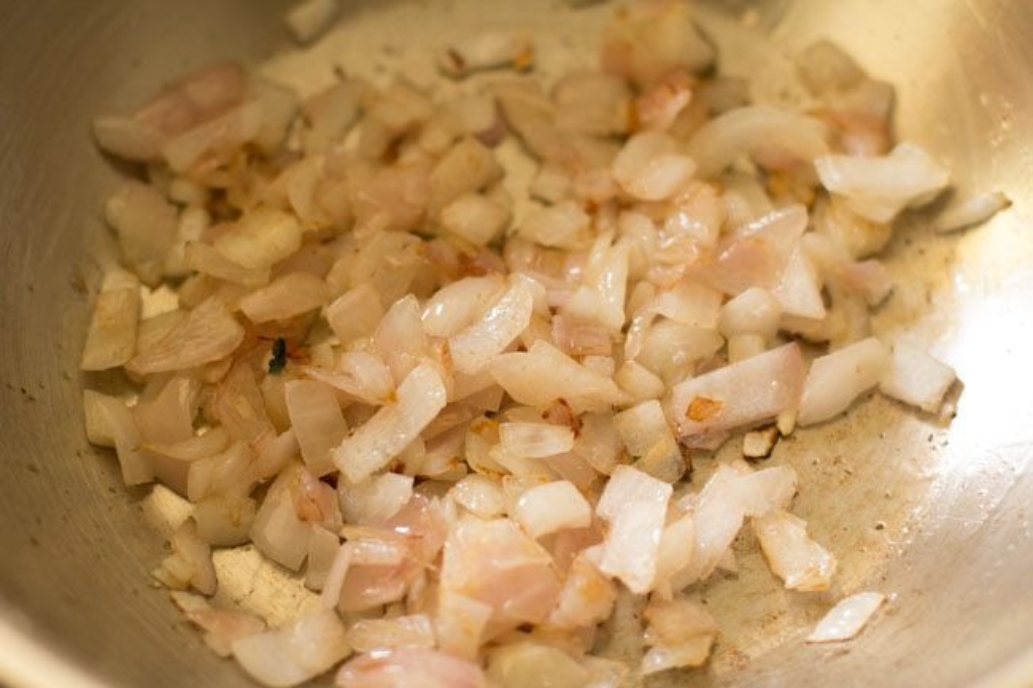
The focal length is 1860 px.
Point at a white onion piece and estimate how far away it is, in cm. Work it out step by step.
Location: (755, 137)
Opposite edges: (688, 145), (824, 127)
Size in the image = √((824 − 688)² + (145 − 127)²) = 137 px
True size ≈ 1.8 cm
Depth = focal length × true size ÷ size in the image = 1860 × 1.8 ÷ 137 = 24.4 cm
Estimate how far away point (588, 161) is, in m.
0.248
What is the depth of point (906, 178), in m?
0.236
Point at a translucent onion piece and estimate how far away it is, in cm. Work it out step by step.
Location: (847, 617)
Opposite edges: (808, 641), (884, 595)
Size in the image = √((884 − 808)² + (641 − 595)²) = 89 px
True size ≈ 1.0 cm
Depth = focal length × true size ÷ size in the image = 1860 × 1.0 ÷ 89 = 20.9 cm
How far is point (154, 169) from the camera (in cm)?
24.4
